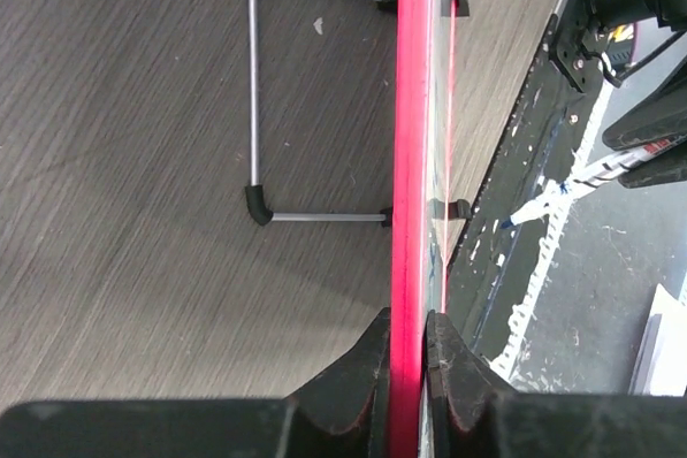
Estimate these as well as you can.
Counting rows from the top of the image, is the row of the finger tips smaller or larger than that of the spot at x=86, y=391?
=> smaller
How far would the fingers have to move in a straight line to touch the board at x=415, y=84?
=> about 7.5 cm
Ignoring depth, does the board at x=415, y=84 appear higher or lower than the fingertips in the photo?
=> higher
